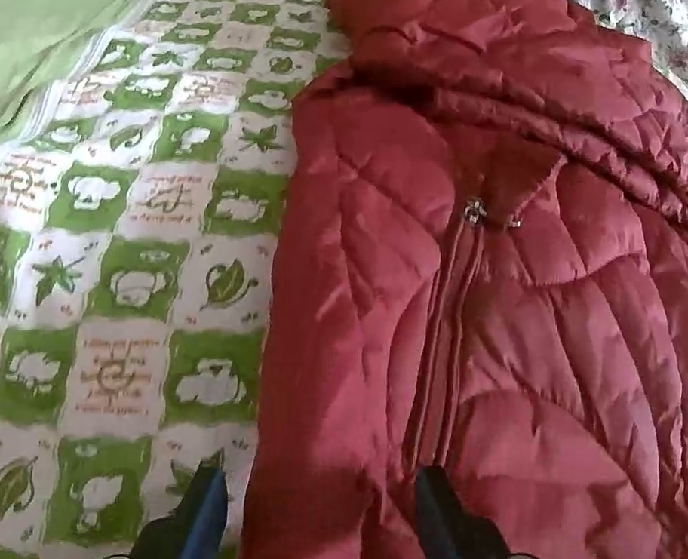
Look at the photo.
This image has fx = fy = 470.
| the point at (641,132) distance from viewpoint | 27.5 cm |
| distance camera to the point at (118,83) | 25.8 cm |
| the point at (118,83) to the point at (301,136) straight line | 13.3 cm |
